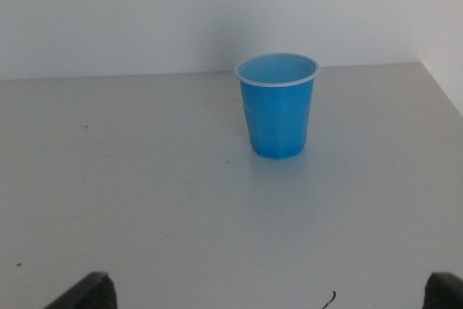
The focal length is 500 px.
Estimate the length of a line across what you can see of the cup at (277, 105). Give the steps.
Physical size ≈ 9.3 cm
Endpoints: (277, 54), (277, 158)
Size in pixels = 158 - 54 = 104 px
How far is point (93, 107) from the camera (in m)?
0.568
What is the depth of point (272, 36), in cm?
60.3
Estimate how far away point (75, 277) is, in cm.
33.9
